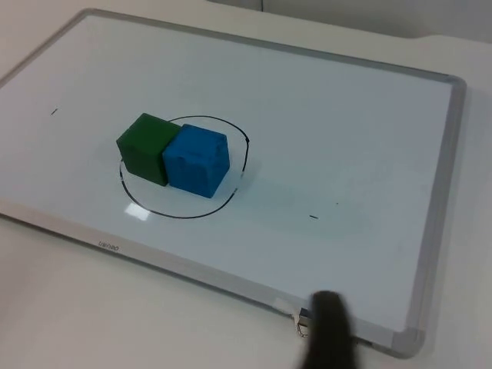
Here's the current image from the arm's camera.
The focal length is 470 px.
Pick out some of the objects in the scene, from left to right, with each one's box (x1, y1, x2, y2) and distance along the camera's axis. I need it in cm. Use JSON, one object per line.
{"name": "whiteboard", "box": [0, 10, 466, 355], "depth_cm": 49.2}
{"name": "green cube", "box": [117, 114, 181, 186], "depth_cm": 46.7}
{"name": "blue cube", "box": [162, 125, 230, 198], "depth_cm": 44.9}

